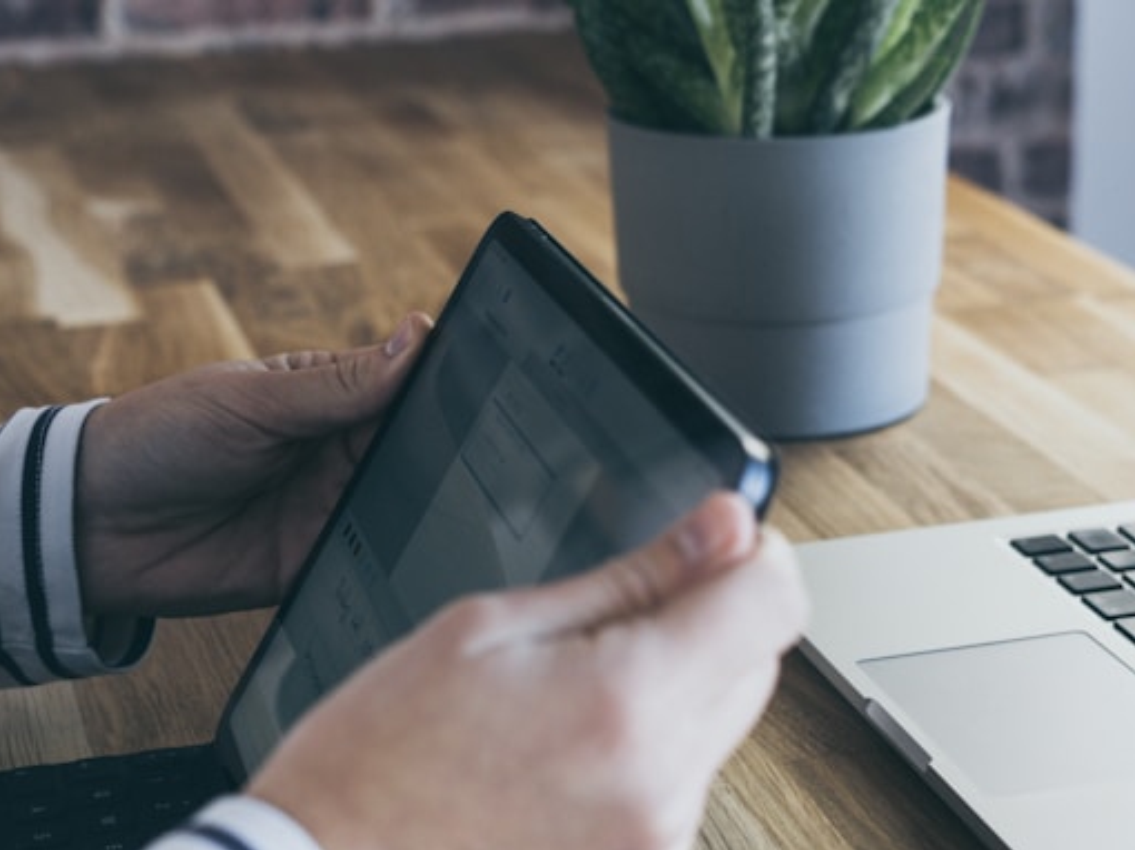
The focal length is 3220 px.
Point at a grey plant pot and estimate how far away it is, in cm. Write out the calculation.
Position in the image: (788, 265)
Opposite edges: (610, 174), (926, 337)
Apparent size = √((926 - 610)² + (337 - 174)²) = 356 px
True size ≈ 13.7 cm
Depth = focal length · true size / apparent size = 3220 · 13.7 / 356 = 123.9 cm
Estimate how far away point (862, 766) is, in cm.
97.8
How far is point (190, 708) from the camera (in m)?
1.032
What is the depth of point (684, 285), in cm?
124.3
